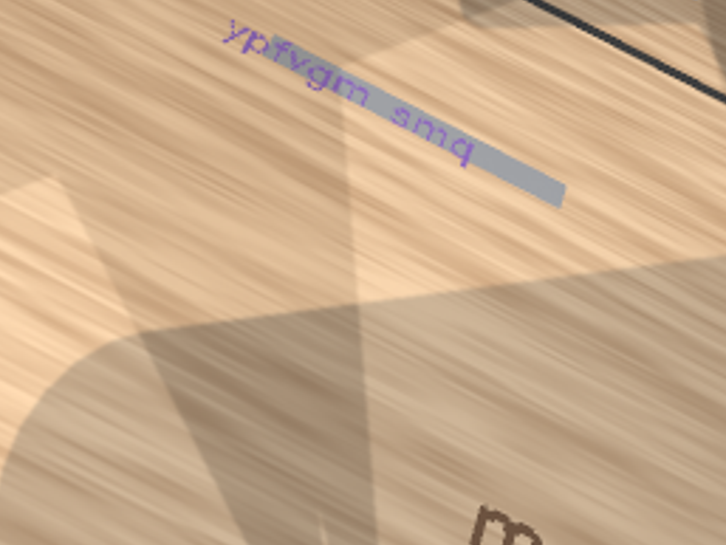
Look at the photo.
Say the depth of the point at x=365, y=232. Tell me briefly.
Looks like 0.148 m.
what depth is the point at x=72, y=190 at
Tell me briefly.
About 0.136 m.
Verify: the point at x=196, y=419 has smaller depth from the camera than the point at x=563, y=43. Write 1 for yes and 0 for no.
1
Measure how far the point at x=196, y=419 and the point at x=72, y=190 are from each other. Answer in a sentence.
That's roughly 0.032 m.
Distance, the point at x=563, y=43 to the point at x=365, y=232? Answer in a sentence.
I get 0.051 m.
